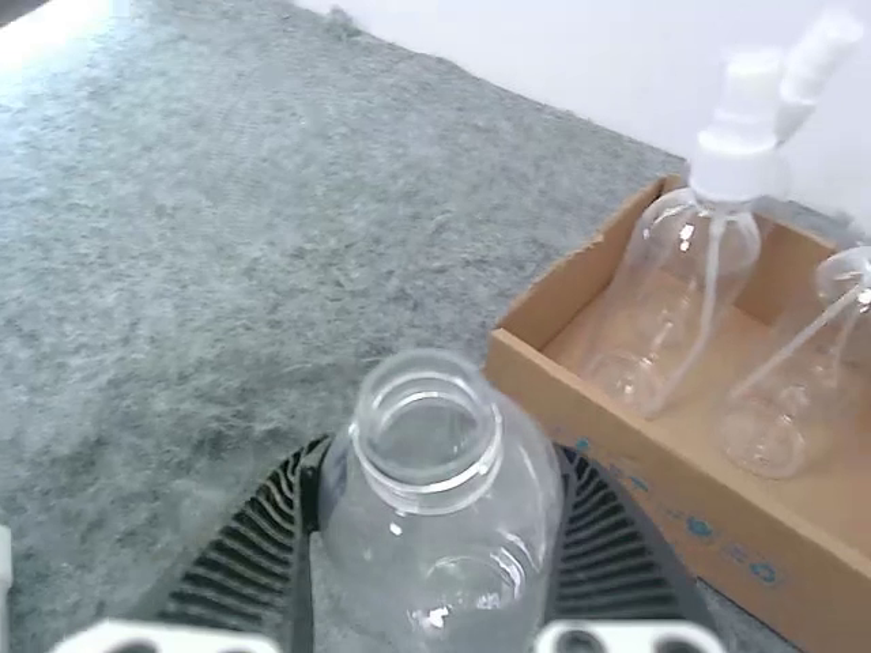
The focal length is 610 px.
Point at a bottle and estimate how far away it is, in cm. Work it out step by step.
Position in the image: (690, 255)
Opposite edges: (655, 202), (756, 259)
Span in the image = √((756 - 655)² + (259 - 202)²) = 116 px
Actual span ≈ 3.9 cm
Distance from the camera = focal length · actual span / span in the image = 610 · 3.9 / 116 = 20.5 cm
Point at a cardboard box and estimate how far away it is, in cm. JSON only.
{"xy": [781, 544], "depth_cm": 18.7}
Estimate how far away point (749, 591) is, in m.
0.21
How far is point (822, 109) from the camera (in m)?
0.37
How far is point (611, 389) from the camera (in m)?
0.28
